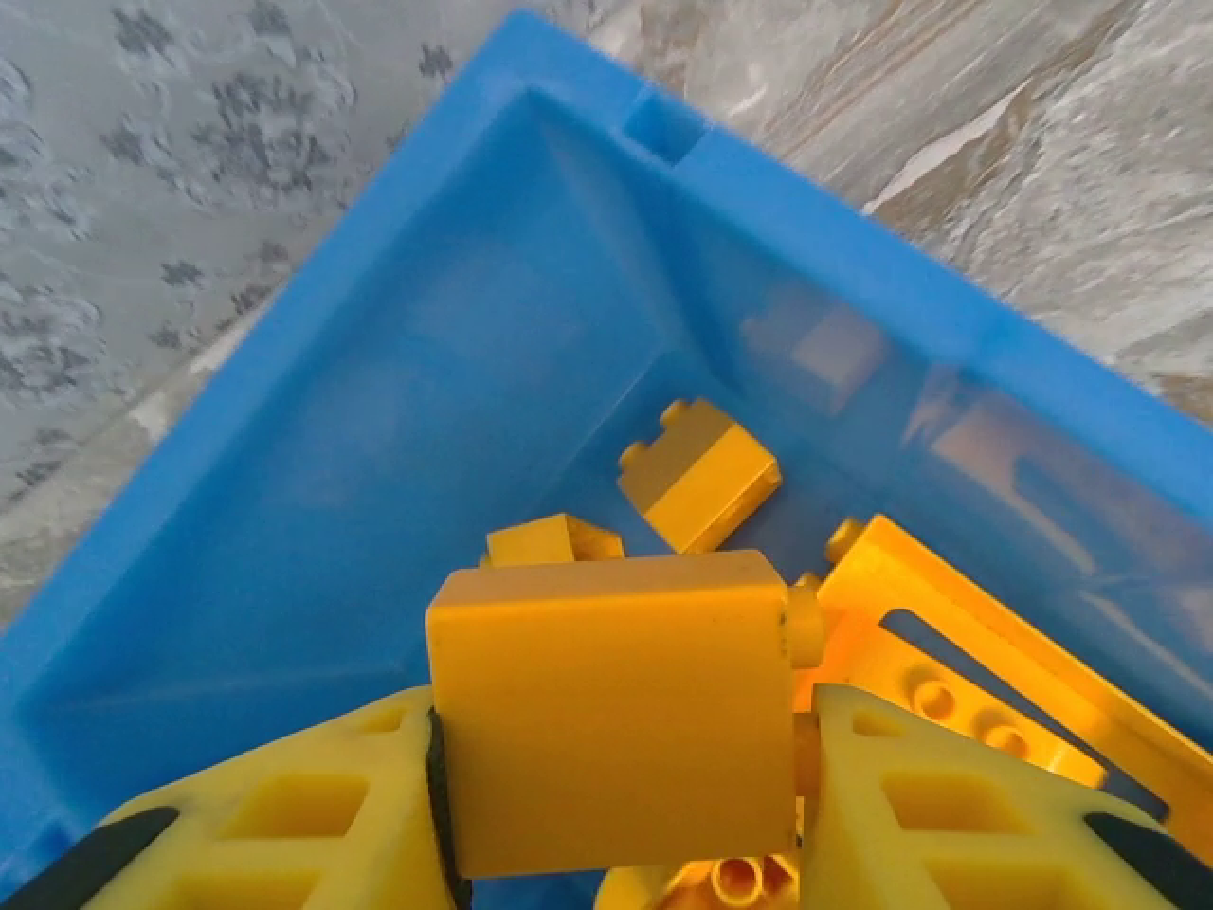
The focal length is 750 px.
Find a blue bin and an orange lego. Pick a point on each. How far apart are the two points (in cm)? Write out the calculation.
Blue bin: pixel (575, 256), depth ≈ 15.0 cm
Orange lego: pixel (706, 474), depth ≈ 17.5 cm
Offset in the image plane ≈ 5.3 cm
Depth offset = 17.5 - 15.0 = 2.5 cm
Straight-line distance = sqrt(offset in the image plane^2 + depth offset^2) = sqrt(5.3^2 + 2.5^2) = 5.9 cm
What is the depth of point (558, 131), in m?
0.120
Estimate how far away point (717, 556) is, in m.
0.090
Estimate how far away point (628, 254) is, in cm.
15.5
